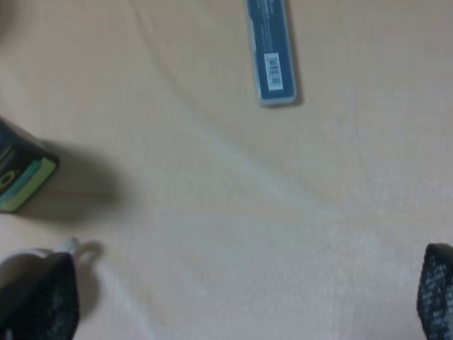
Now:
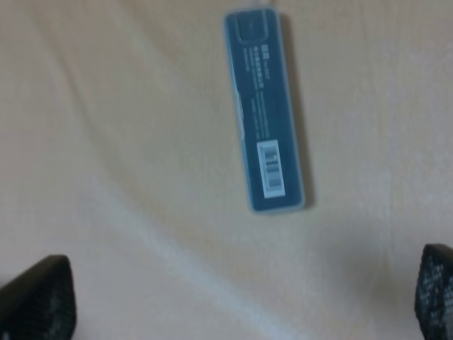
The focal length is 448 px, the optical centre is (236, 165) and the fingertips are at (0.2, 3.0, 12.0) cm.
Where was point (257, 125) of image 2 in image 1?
[264, 42]
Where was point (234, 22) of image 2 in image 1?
out of view
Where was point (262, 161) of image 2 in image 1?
[267, 66]
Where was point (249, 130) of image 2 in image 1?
[258, 45]
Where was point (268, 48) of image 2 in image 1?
out of view
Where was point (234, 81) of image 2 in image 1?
[249, 14]
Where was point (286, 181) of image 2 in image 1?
[284, 79]
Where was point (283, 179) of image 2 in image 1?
[282, 78]
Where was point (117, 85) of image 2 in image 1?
[170, 19]
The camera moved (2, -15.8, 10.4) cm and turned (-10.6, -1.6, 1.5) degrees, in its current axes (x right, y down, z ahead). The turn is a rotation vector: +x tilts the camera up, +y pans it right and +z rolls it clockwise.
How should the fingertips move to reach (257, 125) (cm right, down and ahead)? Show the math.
Match in image 1: (264, 42)
Lens distortion: small
Without the rotation = (264, 42) rotated by (10.6, 1.6, -1.5) degrees = (275, -54)
Disparity in y = -54 - 125 = -179 px
Pixels from centre = -54 - 165 = -219 px
Depth = (focal length * move down - pixels from centre * move ahead) / disparity = (448 * (-15.8) - (-219) * 10.4) / (-179) = (-7078.4 - (-2277.6)) / (-179) = -4800.8 / (-179) = 26.8 cm
Right of the camera = (x - centre x) * depth / focal length = (257 - 236) * 26.8 / 448 = 1.3 cm
Down from the camera = (y - centre y) * depth / focal length = (125 - 165) * 26.8 / 448 = -2.4 cm
Offset = (right, down, depth) - fingertips = (1.3, -2.4, 26.8) - (0.2, 3.0, 12.0) = (1.1, -5.4, 14.8) cm
If I closed now, would that point be between the fingertips? no
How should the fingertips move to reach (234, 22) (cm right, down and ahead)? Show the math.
Match in image 1: out of view, so can't triangulate
Depth by eye ~ 27.0 cm
Right of the camera = (x - centre x) * depth / focal length = (234 - 236) * 27.0 / 448 = -0.1 cm
Down from the camera = (y - centre y) * depth / focal length = (22 - 165) * 27.0 / 448 = -8.6 cm
Offset = (right, down, depth) - fingertips = (-0.1, -8.6, 27.0) - (0.2, 3.0, 12.0) = (-0.3, -11.6, 15.0) cm
If I closed now, would that point be between the fingertips? no
